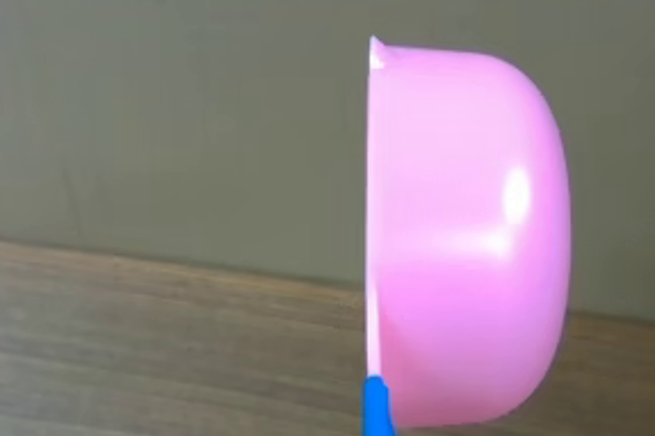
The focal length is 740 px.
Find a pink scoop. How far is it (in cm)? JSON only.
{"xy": [464, 151], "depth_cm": 11.2}
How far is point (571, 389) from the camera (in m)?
0.48
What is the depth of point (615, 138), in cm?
42.7
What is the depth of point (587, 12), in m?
0.38
